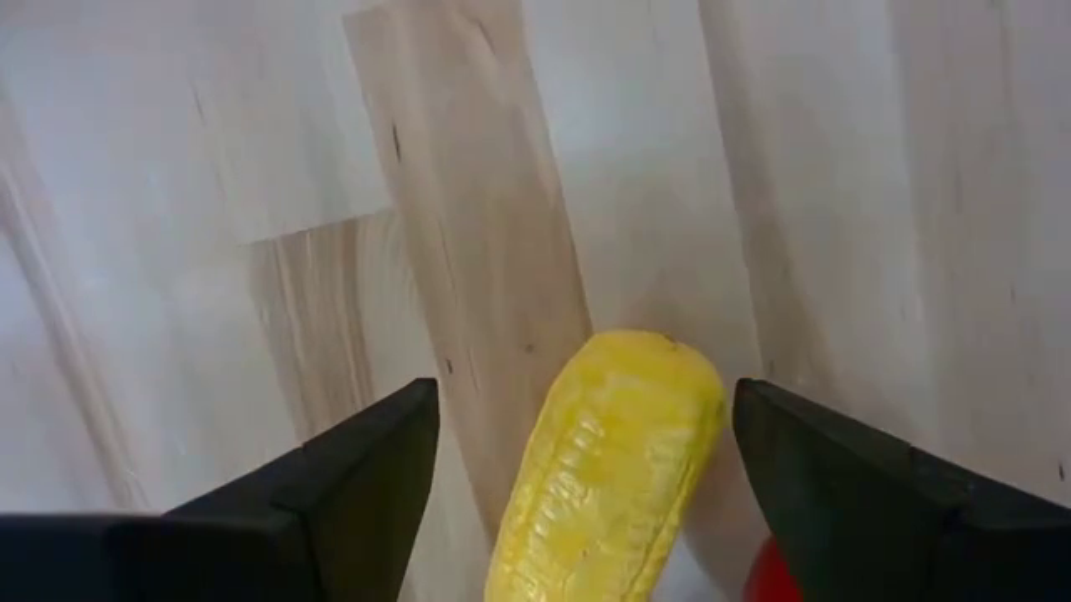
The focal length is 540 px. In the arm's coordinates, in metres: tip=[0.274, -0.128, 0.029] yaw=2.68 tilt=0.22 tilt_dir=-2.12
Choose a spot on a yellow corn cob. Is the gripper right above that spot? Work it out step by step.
Yellow corn cob: at (630, 423)
Where the gripper would land: (586, 390)
Error right in the image ≈ 0.008 m
Error up in the image ≈ -0.006 m
Image right, in the arm's axes = (cos(yaw), sin(yaw)) = (cos(2.68), sin(2.68)) = (-0.895, 0.445)
Image up, in the arm's axes = (-sin(yaw), cos(yaw)) = (-0.445, -0.895)
Move = error right · image right + error up · image up = 0.008 · (-0.895, 0.445) + (-0.006) · (-0.445, -0.895) = (-0.004, 0.009) m
Goal = tip + move = (0.274, -0.128) + (-0.004, 0.009) = (0.270, -0.119) m
Length of the move = √((-0.004)² + 0.009²) = 0.010 m
Lined up (within 0.02 m)? 0.010 < 0.02, so yes
